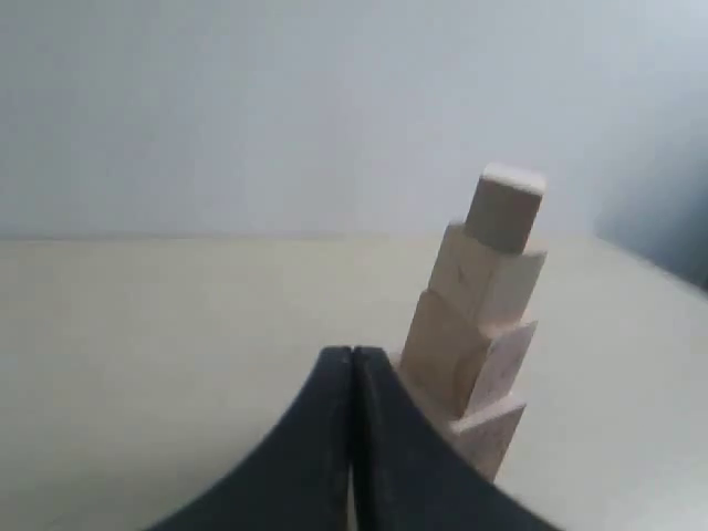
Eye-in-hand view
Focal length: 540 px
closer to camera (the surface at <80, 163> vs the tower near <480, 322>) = tower near <480, 322>
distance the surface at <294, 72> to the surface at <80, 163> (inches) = 10.9
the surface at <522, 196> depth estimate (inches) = 12.9
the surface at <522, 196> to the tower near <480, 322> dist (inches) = 3.4
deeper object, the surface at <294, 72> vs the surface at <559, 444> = surface at <294, 72>
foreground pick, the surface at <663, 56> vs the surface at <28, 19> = surface at <28, 19>
